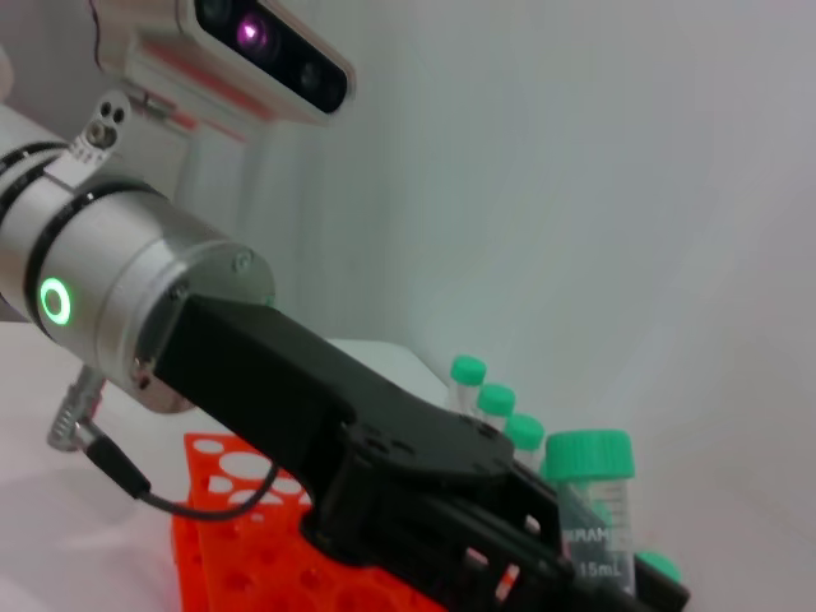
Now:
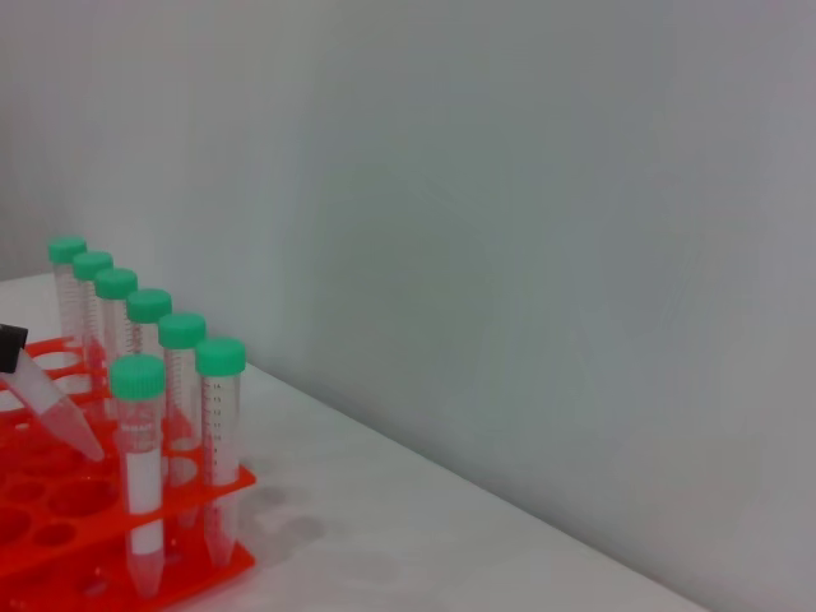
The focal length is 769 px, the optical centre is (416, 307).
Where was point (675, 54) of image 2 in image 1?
out of view
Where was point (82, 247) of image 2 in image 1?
[482, 373]
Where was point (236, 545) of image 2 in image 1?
out of view
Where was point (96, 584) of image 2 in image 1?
out of view
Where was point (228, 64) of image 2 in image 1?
[646, 223]
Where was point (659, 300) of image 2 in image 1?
out of view
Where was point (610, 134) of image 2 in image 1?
out of view
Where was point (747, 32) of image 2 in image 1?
out of view
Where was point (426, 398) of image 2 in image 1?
out of view
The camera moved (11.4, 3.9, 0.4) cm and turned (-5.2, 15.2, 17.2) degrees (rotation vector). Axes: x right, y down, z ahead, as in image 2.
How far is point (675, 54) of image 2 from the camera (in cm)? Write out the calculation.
Same point in image 1: out of view, so can't triangulate
Estimated depth ~ 34.3 cm
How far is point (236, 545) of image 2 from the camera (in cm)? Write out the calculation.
Same point in image 1: out of view, so can't triangulate
Estimated depth ~ 39.1 cm
